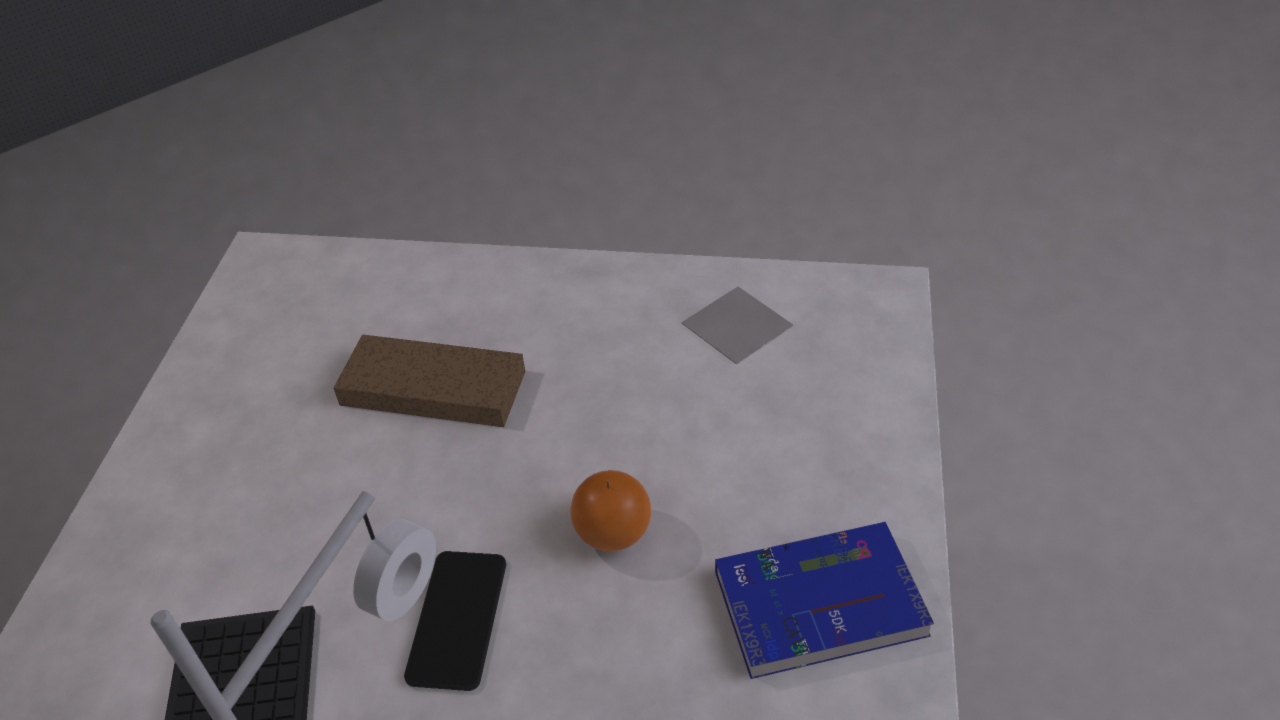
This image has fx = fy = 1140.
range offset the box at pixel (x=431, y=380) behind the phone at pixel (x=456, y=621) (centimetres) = 20.1
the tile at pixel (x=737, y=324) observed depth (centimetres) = 141.5
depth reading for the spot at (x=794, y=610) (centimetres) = 110.2
